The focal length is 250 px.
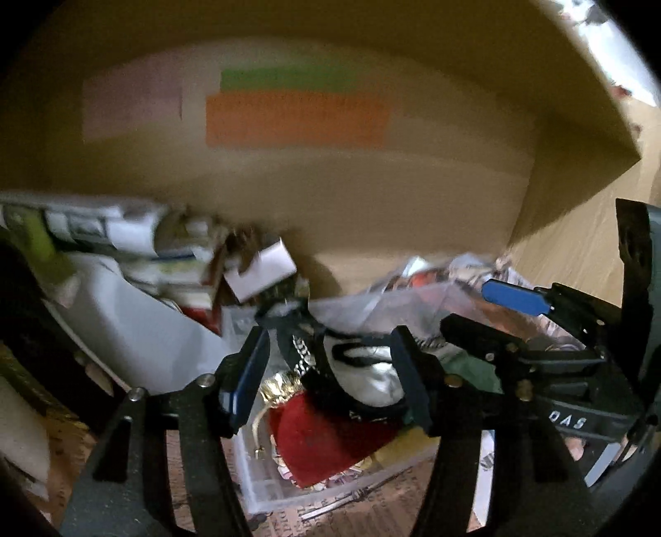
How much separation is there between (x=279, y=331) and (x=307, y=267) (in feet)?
0.57

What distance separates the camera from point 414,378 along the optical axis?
0.274ft

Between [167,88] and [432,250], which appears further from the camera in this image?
[432,250]

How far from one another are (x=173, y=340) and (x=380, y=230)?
11.27 inches

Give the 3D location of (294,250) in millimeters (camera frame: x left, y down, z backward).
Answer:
(48, -22, -332)

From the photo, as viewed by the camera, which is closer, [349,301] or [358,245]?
[349,301]

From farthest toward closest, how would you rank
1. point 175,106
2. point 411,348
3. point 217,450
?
1. point 175,106
2. point 411,348
3. point 217,450

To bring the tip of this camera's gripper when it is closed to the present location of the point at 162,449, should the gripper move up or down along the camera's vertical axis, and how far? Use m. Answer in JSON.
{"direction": "down", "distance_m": 0.027}

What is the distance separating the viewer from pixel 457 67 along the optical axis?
217mm

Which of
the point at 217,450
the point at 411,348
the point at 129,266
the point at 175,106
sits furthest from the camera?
the point at 175,106

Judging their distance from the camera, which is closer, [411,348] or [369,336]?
[411,348]

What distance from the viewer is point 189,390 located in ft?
0.23

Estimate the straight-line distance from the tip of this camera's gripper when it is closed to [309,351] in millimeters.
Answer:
45

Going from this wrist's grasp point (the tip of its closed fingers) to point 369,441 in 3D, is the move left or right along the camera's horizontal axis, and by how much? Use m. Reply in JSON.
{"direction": "right", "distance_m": 0.027}

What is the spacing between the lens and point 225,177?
0.26 metres

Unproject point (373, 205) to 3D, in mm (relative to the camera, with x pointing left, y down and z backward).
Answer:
(-56, -80, -321)

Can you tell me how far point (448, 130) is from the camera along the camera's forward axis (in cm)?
27.6

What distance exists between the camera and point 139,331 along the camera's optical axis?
16.2cm

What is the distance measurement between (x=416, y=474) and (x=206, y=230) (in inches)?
12.06

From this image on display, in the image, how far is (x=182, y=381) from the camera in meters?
0.19

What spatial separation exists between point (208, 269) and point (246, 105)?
0.17m

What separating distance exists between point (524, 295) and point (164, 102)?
0.38 meters

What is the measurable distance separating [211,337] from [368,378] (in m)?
0.15

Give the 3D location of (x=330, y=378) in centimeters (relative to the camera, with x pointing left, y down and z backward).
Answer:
(0.0, 7.5, -15.9)

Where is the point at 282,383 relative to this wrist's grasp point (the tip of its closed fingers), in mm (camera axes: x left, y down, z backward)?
(36, 52, -42)

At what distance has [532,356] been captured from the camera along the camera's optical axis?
0.09m

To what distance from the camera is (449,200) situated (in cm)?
34.0
